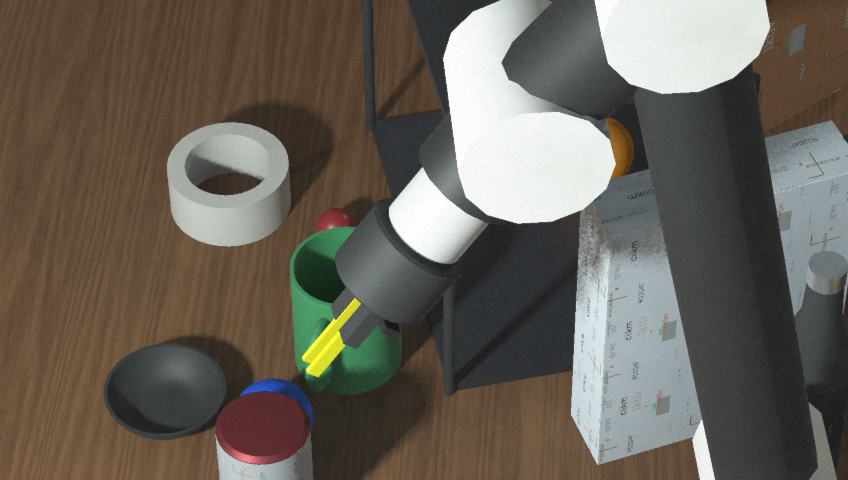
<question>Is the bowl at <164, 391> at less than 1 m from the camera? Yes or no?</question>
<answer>No.</answer>
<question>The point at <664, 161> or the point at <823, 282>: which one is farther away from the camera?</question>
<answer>point at <823, 282></answer>
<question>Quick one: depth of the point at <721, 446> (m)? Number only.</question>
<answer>2.05</answer>
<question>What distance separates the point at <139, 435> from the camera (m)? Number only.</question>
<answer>2.29</answer>
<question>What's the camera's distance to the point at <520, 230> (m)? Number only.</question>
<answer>2.47</answer>
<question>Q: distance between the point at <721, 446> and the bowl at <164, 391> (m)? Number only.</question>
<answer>0.53</answer>
